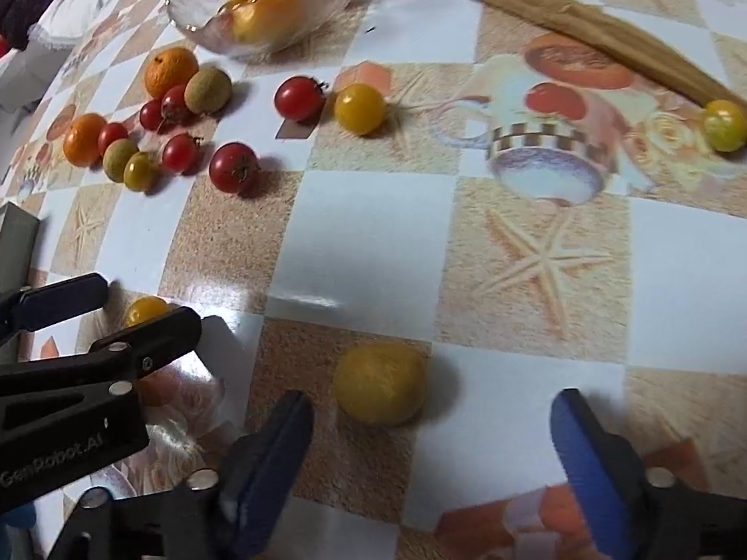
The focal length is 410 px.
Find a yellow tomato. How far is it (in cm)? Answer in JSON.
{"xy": [725, 126], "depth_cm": 12.3}
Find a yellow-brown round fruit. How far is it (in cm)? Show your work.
Position in the image: (379, 382)
Edges: (332, 382), (428, 382)
Size in pixels = 428 - 332 = 96 px
True size ≈ 2.9 cm
Distance = focal length · true size / size in pixels = 410 · 2.9 / 96 = 12.4 cm
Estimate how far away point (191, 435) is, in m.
0.139
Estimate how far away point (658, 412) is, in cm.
11.7
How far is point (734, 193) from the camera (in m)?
0.132
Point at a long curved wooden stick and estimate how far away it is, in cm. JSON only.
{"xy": [640, 58], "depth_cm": 14.5}
